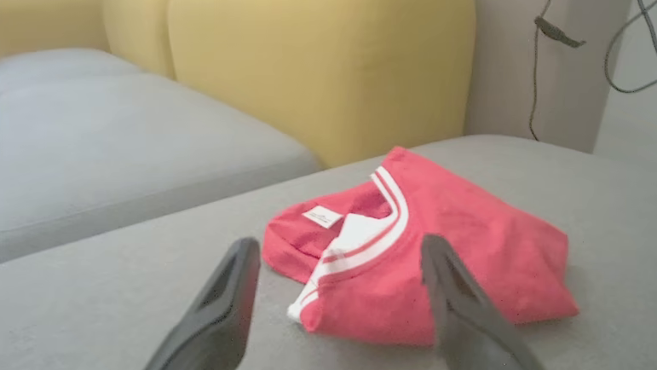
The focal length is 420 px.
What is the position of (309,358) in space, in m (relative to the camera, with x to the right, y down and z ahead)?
(-0.012, 0.113, 0.264)

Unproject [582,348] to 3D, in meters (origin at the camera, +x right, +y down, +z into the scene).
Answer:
(0.178, 0.114, 0.278)

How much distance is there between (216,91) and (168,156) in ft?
2.00

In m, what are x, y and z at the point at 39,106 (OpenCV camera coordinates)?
(-0.711, -0.192, 1.036)

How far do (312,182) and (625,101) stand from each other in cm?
78.5

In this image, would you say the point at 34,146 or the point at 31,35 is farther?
the point at 31,35

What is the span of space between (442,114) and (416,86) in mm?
105

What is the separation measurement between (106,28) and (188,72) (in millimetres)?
1423

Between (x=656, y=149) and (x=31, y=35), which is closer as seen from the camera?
(x=656, y=149)

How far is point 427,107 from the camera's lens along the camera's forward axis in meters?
0.82

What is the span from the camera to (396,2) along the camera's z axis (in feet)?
2.32

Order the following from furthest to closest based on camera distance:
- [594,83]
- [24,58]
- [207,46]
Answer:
[24,58] → [207,46] → [594,83]

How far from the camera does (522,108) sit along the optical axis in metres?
0.81

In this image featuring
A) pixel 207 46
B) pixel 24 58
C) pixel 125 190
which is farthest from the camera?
pixel 24 58

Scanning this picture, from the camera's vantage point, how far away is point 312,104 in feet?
2.76

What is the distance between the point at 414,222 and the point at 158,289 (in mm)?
210

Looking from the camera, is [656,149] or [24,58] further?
[24,58]

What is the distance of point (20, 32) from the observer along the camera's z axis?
2355mm

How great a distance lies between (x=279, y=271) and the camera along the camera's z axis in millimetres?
336

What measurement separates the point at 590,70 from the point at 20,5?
2784mm

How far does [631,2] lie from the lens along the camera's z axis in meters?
0.84

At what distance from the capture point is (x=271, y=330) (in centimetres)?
28.5

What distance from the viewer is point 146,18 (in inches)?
67.06
